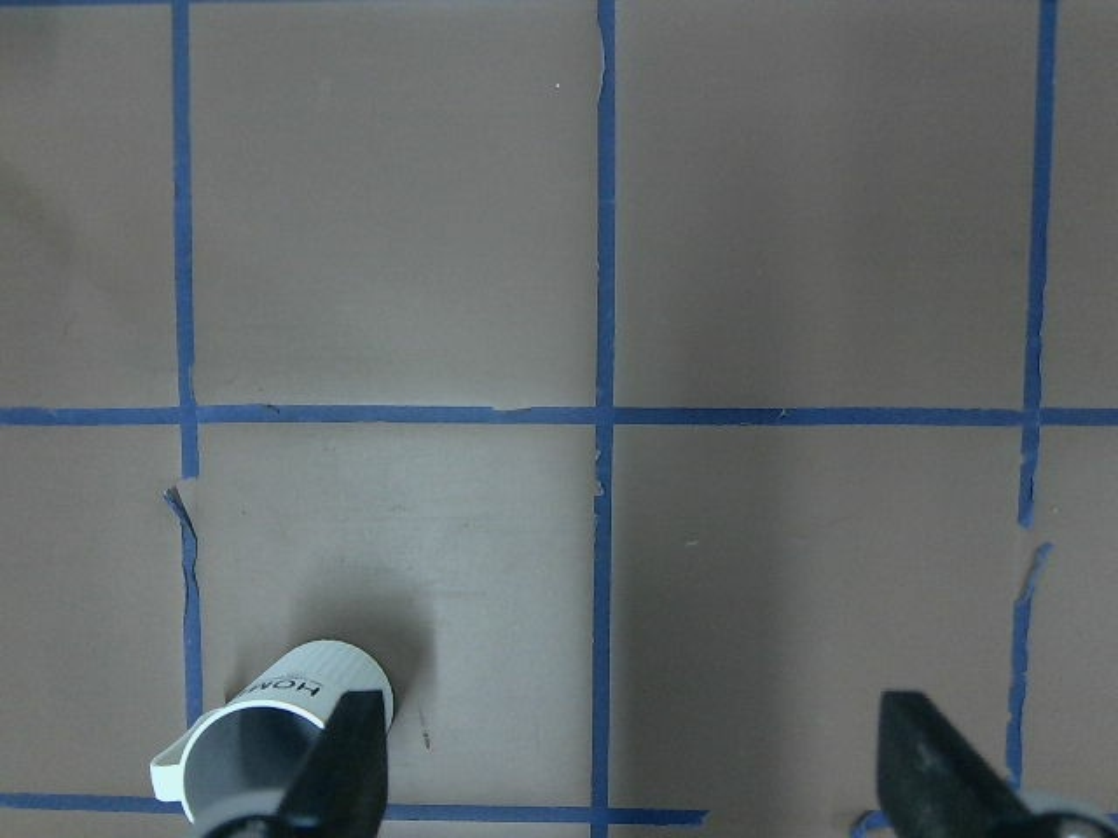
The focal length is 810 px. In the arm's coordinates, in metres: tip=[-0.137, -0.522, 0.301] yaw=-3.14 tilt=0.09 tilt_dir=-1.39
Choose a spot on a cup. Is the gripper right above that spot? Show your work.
Cup: at (247, 746)
Where the gripper would land: (599, 509)
Offset right in the image ≈ -0.189 m
Offset up in the image ≈ -0.117 m
Image right, in the arm's axes = (cos(yaw), sin(yaw)) = (cos(-3.14), sin(-3.14)) = (-1.000, -0.002)
Image up, in the arm's axes = (-sin(yaw), cos(yaw)) = (0.002, -1.000)
Move = offset right * image right + offset up * image up = -0.189 * (-1.000, -0.002) + (-0.117) * (0.002, -1.000) = (0.189, 0.117) m
Target = tip + move = (-0.137, -0.522) + (0.189, 0.117) = (0.052, -0.405) m
Length of the move = sqrt(0.189^2 + 0.117^2) = 0.222 m
Lined up (within 0.02 m)? 0.222 >= 0.02, so no
